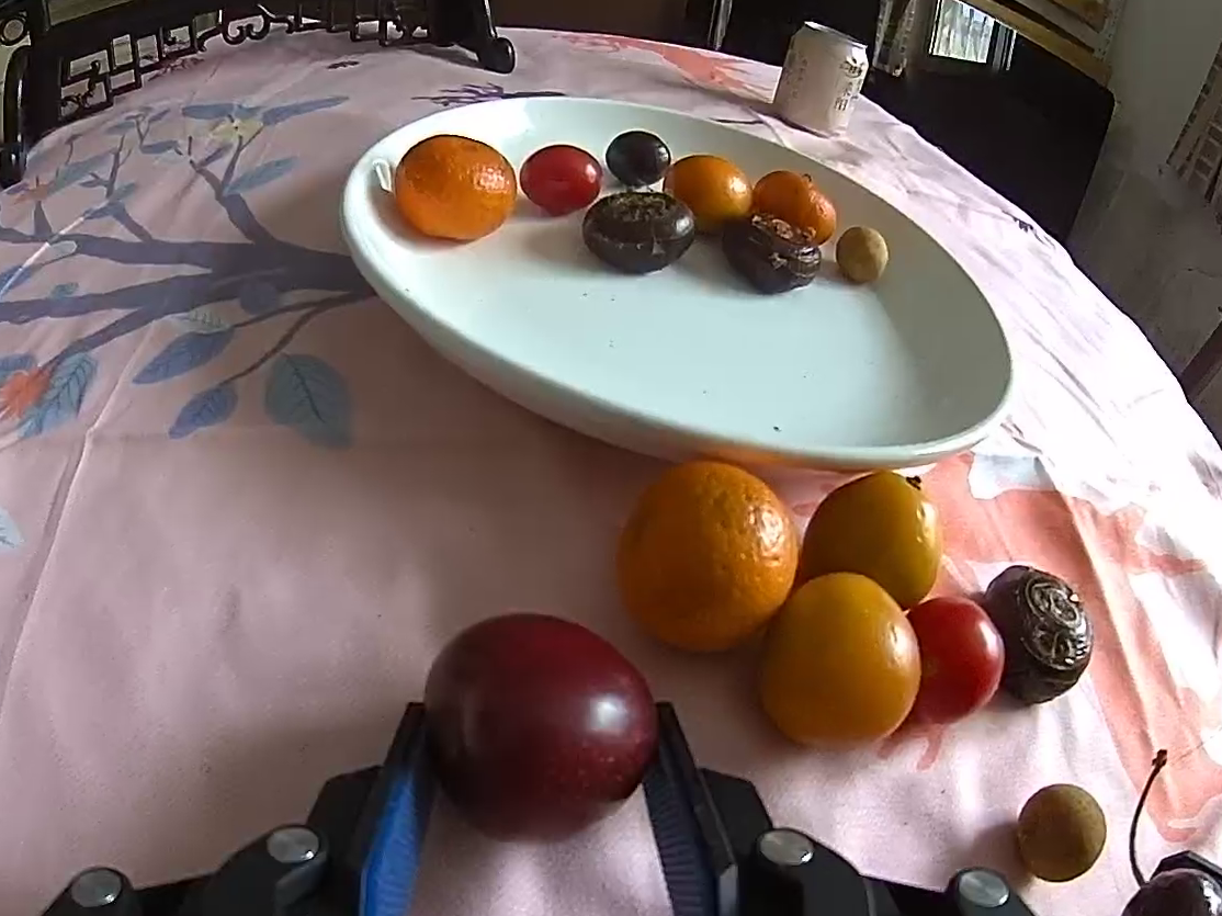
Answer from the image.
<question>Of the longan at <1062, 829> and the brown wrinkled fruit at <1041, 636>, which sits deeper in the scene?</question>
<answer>brown wrinkled fruit</answer>
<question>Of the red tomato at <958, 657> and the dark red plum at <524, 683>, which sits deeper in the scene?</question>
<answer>red tomato</answer>
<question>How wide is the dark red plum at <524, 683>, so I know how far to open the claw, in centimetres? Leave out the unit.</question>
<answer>3.7</answer>
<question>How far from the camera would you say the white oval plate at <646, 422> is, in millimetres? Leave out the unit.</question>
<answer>146</answer>
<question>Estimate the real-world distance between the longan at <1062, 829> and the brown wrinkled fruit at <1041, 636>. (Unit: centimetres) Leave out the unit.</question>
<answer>5.4</answer>
